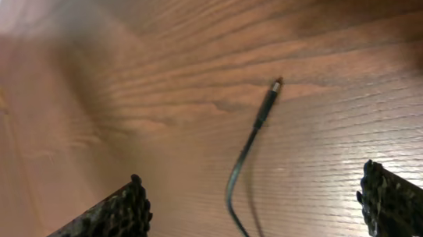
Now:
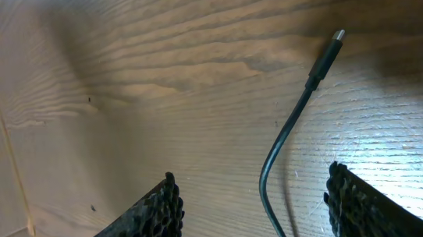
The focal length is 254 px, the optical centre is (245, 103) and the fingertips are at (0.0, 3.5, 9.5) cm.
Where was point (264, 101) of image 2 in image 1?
[231, 135]
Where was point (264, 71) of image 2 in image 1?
[229, 111]
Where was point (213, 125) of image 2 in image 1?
[194, 154]
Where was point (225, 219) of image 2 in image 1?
[210, 232]
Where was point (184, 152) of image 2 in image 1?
[172, 176]
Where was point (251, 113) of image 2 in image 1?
[222, 144]
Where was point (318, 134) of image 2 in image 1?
[272, 160]
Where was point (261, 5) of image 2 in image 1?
[222, 60]
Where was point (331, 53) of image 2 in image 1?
[268, 101]
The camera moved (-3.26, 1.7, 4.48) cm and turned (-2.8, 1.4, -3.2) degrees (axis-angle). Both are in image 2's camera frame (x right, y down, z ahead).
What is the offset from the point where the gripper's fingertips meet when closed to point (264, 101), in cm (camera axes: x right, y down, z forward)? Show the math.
Match in image 1: (231, 135)
Lens distortion: small
With the camera's turn undone = (231, 135) rotated by (2.8, -1.4, 3.2) degrees = (223, 122)
Shift in x = 223 - 264 = -41 px
Pixels from centre = 223 - 245 = -22 px
Depth = (focal length * move right - pixels from centre * move ahead) / shift = (254 * (-3.26) - (-22) * 4.48) / (-41) = (-828.04 - (-98.56)) / (-41) = -729.48 / (-41) = 17.8 cm
Right of the camera = (x - centre x) * depth / focal length = (264 - 245) * 17.8 / 254 = 1.3 cm
Down from the camera = (y - centre y) * depth / focal length = (101 - 103) * 17.8 / 254 = -0.1 cm
Offset = (right, down, depth) - fingertips = (1.3, -0.1, 17.8) - (0.0, 3.5, 9.5) = (1.3, -3.6, 8.3) cm
Between the fingers? no
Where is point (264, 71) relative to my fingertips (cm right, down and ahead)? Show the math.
Match in image 1: (229, 111)
Lens distortion: small
With the camera's turn undone = (229, 111) rotated by (2.8, -1.4, 3.2) degrees = (223, 98)
Shift in x = 223 - 264 = -41 px
Pixels from centre = 223 - 245 = -22 px
Depth = (focal length * move right - pixels from centre * move ahead) / shift = (254 * (-3.26) - (-22) * 4.48) / (-41) = (-828.04 - (-98.56)) / (-41) = -729.48 / (-41) = 17.8 cm
Right of the camera = (x - centre x) * depth / focal length = (264 - 245) * 17.8 / 254 = 1.3 cm
Down from the camera = (y - centre y) * depth / focal length = (71 - 103) * 17.8 / 254 = -2.2 cm
Offset = (right, down, depth) - fingertips = (1.3, -2.2, 17.8) - (0.0, 3.5, 9.5) = (1.3, -5.7, 8.3) cm
Between the fingers? no
